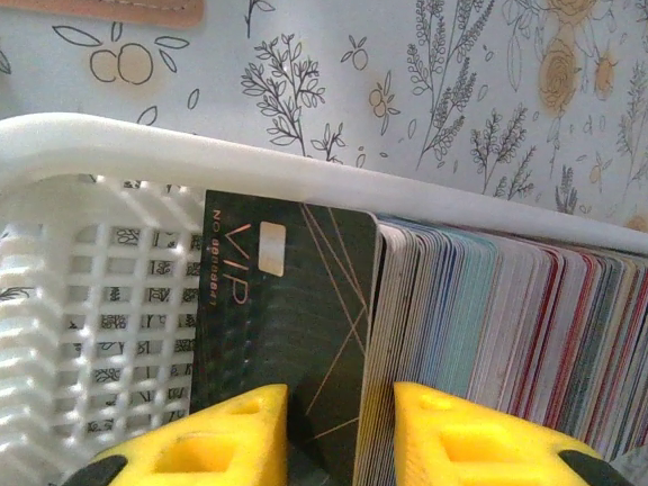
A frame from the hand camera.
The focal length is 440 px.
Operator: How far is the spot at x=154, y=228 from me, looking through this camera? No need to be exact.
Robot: 11 cm
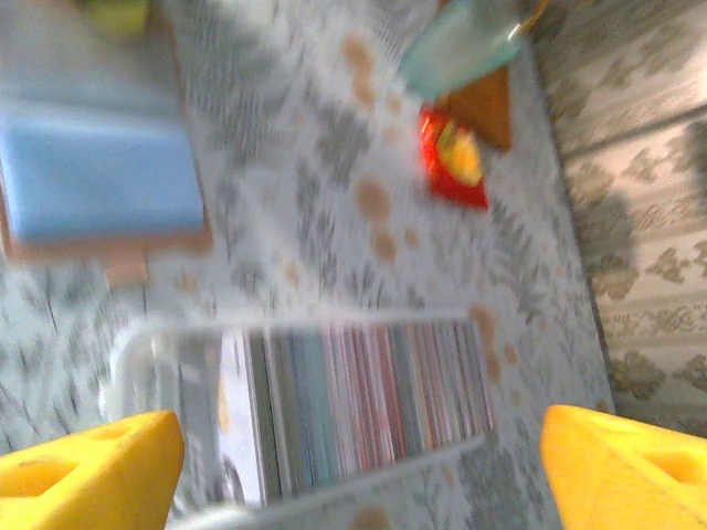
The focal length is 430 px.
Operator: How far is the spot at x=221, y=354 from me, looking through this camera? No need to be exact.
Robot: 23 cm
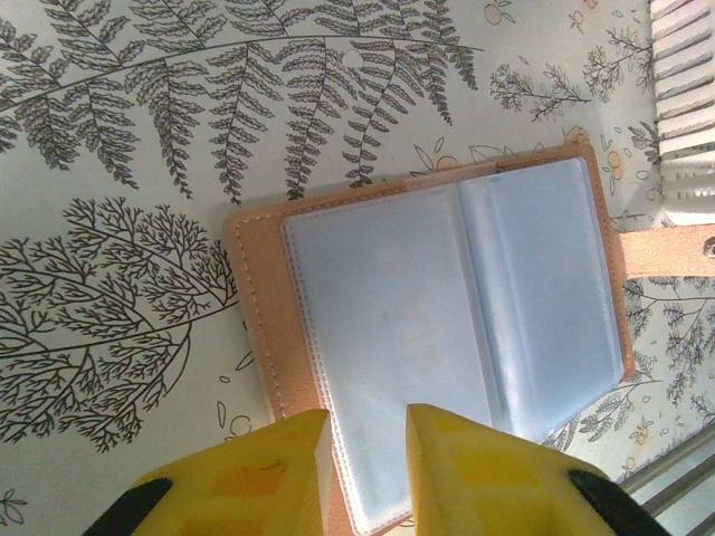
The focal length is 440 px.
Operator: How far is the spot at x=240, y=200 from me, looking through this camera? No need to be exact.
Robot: 12 cm
